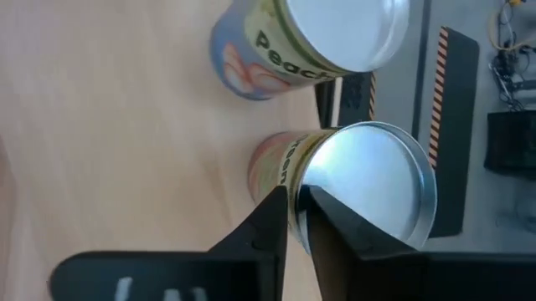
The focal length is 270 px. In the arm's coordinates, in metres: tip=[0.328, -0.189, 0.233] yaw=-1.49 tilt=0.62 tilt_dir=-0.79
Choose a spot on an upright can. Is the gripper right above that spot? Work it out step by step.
Upright can: pixel (362, 191)
Where the gripper would land: (228, 184)
Error right in the picture ~ 0.031 m
Error up in the picture ~ 0.002 m
Picture right, in the arm's axes = (cos(yaw), sin(yaw)) = (cos(-1.49), sin(-1.49)) = (0.081, -0.997)
Picture up, in the arm's axes = (-sin(yaw), cos(yaw)) = (0.997, 0.081)
Move = error right * picture right + error up * picture up = 0.031 * (0.081, -0.997) + 0.002 * (0.997, 0.081) = (0.005, -0.031) m
New position = tip + move = (0.328, -0.189) + (0.005, -0.031) = (0.333, -0.220) m
Length of the move = sqrt(0.005**2 + (-0.031)**2) = 0.031 m
Lined up (within 0.02 m)? 0.031 >= 0.02, so no
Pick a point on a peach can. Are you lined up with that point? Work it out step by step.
Peach can: pixel (322, 38)
Where the gripper would land: (228, 184)
Error right in the picture ~ 0.003 m
Error up in the picture ~ 0.062 m
Picture right, in the arm's axes = (cos(yaw), sin(yaw)) = (cos(-1.49), sin(-1.49)) = (0.081, -0.997)
Picture up, in the arm's axes = (-sin(yaw), cos(yaw)) = (0.997, 0.081)
Move = error right * picture right + error up * picture up = 0.003 * (0.081, -0.997) + 0.062 * (0.997, 0.081) = (0.062, 0.002) m
New position = tip + move = (0.328, -0.189) + (0.062, 0.002) = (0.390, -0.187) m
Length of the move = sqrt(0.062**2 + 0.002**2) = 0.062 m
Lined up (within 0.02 m)? 0.062 >= 0.02, so no
